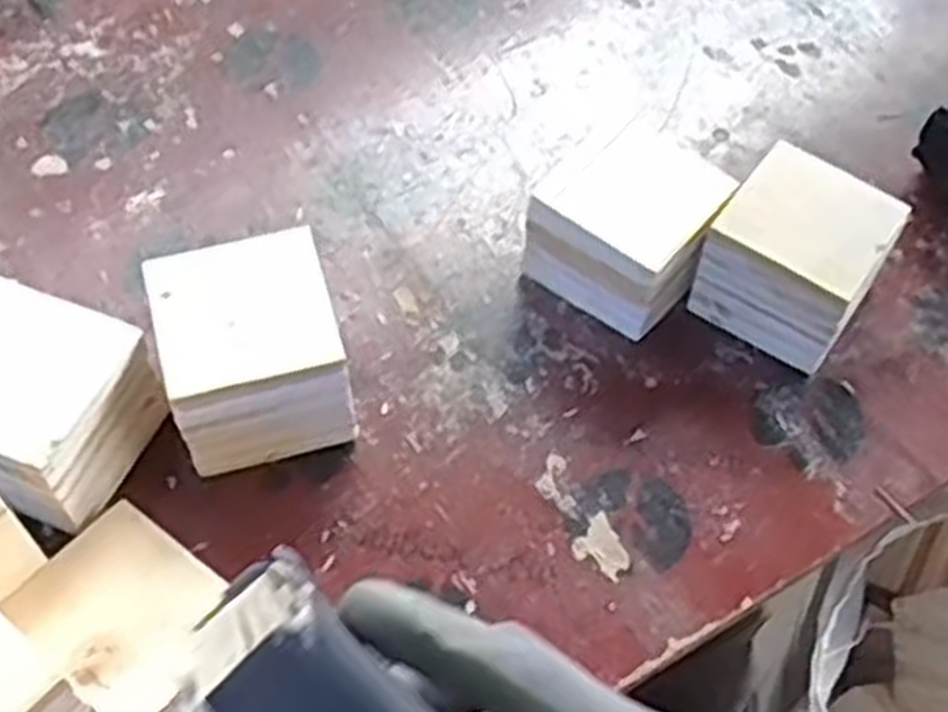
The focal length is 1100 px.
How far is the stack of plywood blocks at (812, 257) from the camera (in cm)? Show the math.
Edges: (839, 168), (744, 342)
True span ≈ 12.2 cm
Span in the image = √((839 − 744)² + (342 − 168)²) = 198 px
Distance from the camera = focal length × true span / span in the image = 1100 × 12.2 / 198 = 67.8 cm
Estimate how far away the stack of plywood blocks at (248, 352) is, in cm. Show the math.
Edges: (226, 242), (275, 461)
True span ≈ 12.4 cm
Span in the image = √((275 − 226)² + (461 − 242)²) = 224 px
Distance from the camera = focal length × true span / span in the image = 1100 × 12.4 / 224 = 60.9 cm
